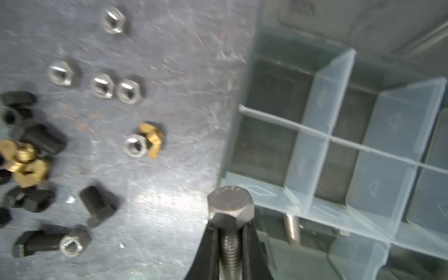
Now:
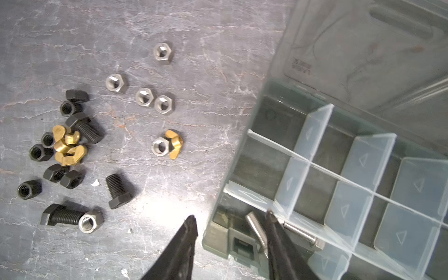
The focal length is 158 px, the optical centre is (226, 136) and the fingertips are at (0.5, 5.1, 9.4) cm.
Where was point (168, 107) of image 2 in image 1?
[135, 94]
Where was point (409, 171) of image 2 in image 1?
out of view
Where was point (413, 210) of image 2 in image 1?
out of view
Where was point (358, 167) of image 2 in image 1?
[390, 132]
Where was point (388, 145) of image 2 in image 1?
[434, 97]
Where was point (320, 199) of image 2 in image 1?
[340, 176]
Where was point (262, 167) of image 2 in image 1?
[265, 149]
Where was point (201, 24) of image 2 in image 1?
out of view
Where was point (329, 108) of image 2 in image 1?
[350, 57]
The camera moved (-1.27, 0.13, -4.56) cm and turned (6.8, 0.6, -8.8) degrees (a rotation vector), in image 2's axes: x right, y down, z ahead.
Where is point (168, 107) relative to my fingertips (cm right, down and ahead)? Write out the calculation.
In image 1: (135, 94)
Lens distortion: small
With the camera's turn undone = (135, 94) rotated by (-6.8, -0.6, 8.8) degrees = (141, 100)
Shift in x = 141 - 168 = -27 px
Pixels from centre = 141 - 226 = -85 px
Depth = (focal length * move right - pixels from centre * move ahead) / shift = (158 * (-1.27) - (-85) * (-4.56)) / (-27) = (-200.66 - 387.6) / (-27) = -588.26 / (-27) = 21.8 cm
Right of the camera ≈ -8.0 cm
Down from the camera ≈ -3.7 cm
Offset = (right, down, depth) - fingertips = (-8.0, -3.7, 21.8) - (0.5, 5.1, 9.4) = (-8.5, -8.8, 12.4) cm
Between the fingers? no
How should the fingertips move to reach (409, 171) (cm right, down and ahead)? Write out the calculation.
In image 1: out of view, so can't triangulate
Depth by eye ≈ 20.7 cm
Right of the camera ≈ 24.0 cm
Down from the camera ≈ 4.4 cm
Offset = (right, down, depth) - fingertips = (24.0, 4.4, 20.7) - (0.5, 5.1, 9.4) = (23.5, -0.7, 11.3) cm
Between the fingers? no
